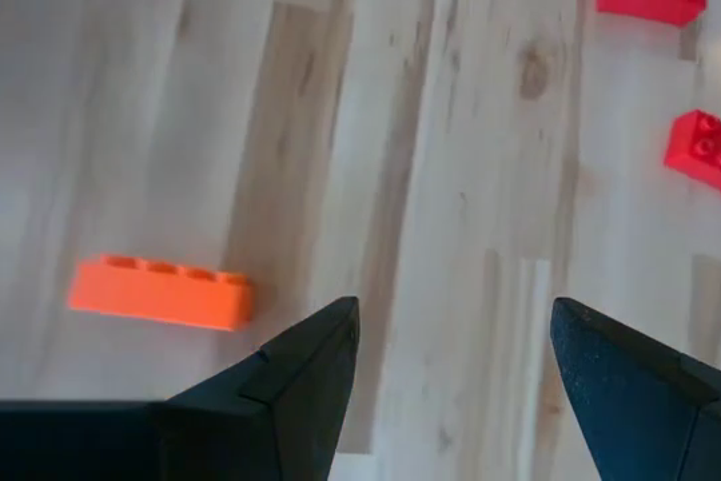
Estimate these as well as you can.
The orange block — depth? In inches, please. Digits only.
7.1
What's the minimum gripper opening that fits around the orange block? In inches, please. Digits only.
1.0
